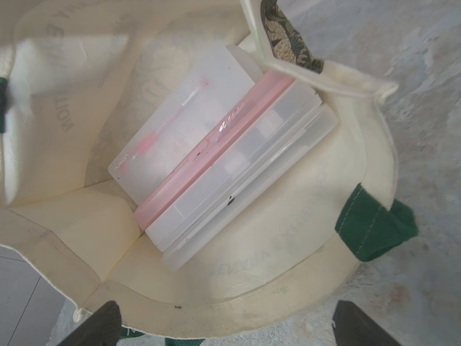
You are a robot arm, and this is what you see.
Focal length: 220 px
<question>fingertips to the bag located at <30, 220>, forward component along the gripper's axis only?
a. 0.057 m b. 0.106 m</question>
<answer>b.</answer>
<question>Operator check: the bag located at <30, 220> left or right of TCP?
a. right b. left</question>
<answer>b.</answer>
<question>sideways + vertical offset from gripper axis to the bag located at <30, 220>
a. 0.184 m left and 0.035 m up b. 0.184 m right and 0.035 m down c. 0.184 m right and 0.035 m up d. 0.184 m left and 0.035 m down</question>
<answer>d.</answer>
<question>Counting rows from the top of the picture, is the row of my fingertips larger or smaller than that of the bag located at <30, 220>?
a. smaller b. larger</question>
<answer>b.</answer>
